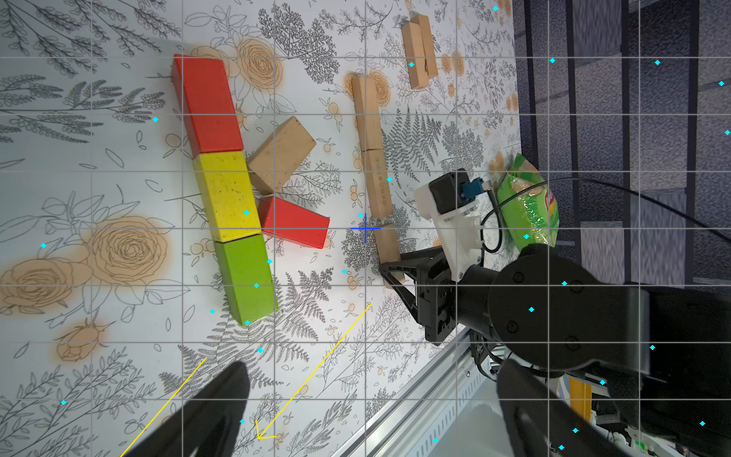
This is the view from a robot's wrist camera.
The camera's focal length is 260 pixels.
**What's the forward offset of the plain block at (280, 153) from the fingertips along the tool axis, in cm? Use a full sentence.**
Counting only the direction the gripper points, the plain block at (280, 153) is ahead of the jaw tips by 15.1 centimetres.

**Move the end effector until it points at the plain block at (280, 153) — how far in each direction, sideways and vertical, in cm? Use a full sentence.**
The planar move that aligns the end effector with the plain block at (280, 153) is 7.3 centimetres left and 4.3 centimetres up.

